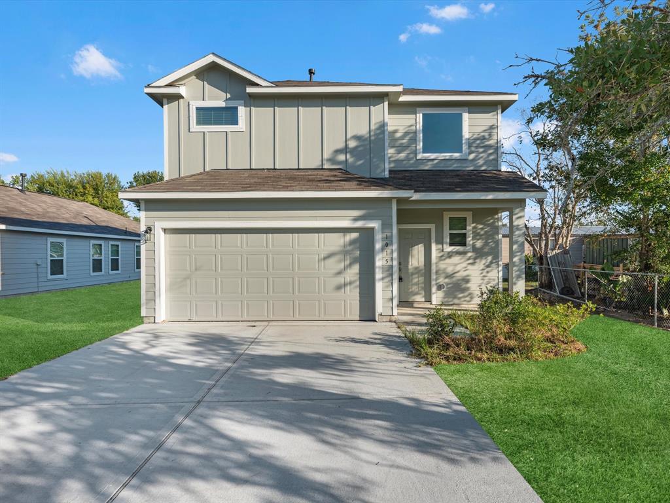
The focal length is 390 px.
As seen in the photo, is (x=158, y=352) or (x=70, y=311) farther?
(x=70, y=311)

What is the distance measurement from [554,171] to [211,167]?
1276cm

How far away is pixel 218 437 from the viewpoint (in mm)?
3586

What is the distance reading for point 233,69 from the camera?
1012 cm

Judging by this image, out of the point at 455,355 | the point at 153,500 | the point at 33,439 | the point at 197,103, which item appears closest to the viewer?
the point at 153,500

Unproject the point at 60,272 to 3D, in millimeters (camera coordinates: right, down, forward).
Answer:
(-11592, 898, 16594)

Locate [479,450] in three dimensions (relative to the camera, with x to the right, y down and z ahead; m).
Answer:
(1.21, 1.67, 3.29)

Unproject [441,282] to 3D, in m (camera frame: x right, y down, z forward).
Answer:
(3.11, 0.90, 11.41)

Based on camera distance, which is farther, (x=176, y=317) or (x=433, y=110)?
(x=433, y=110)

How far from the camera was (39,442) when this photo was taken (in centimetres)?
354

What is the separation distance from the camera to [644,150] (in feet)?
28.4

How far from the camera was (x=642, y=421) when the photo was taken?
12.4 ft

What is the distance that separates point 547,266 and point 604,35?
11.0m

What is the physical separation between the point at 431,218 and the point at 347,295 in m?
3.95

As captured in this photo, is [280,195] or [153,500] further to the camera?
[280,195]

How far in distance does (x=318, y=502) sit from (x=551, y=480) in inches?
66.2

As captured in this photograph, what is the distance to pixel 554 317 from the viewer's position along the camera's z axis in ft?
21.2

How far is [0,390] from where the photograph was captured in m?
4.80

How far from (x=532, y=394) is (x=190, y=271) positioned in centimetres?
737

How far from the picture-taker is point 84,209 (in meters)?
21.8

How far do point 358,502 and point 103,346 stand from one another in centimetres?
606

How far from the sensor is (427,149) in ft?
37.4

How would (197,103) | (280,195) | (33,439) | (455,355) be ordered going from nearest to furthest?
(33,439) → (455,355) → (280,195) → (197,103)
